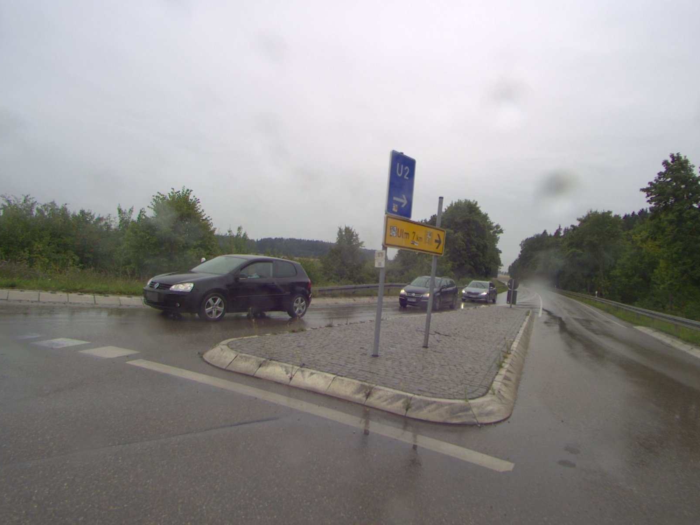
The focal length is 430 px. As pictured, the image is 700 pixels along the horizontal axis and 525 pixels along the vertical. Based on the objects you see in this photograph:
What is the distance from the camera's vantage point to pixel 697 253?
31.7 metres

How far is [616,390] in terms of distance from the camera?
6.57m

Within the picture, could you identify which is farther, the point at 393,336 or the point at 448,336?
the point at 448,336

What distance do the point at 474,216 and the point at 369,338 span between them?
73.1 metres

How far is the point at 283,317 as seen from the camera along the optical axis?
1110 centimetres

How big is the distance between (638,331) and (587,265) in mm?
56130

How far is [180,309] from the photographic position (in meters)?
8.87

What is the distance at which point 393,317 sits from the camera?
38.0 ft

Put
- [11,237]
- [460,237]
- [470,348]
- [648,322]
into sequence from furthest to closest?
[460,237], [648,322], [11,237], [470,348]

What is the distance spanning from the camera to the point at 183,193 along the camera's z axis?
65.0 ft

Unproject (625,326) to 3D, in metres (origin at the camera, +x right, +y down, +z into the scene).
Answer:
(13.30, 2.98, 20.03)

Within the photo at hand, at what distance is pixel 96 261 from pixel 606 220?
59.4 metres

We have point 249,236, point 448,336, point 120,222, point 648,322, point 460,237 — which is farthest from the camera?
point 460,237

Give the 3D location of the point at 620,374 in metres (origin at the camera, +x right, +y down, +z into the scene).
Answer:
(5.13, 2.05, 7.85)

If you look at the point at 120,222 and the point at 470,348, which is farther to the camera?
the point at 120,222

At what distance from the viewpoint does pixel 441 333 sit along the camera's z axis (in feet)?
30.9

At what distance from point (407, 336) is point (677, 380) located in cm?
519

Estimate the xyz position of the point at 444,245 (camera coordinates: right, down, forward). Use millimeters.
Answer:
(1676, -288, 7524)

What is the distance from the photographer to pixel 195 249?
793 inches

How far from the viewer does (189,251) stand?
19.1 metres

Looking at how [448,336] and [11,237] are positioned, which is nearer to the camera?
[448,336]

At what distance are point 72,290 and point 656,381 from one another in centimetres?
1275

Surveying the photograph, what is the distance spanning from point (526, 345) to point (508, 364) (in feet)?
11.9
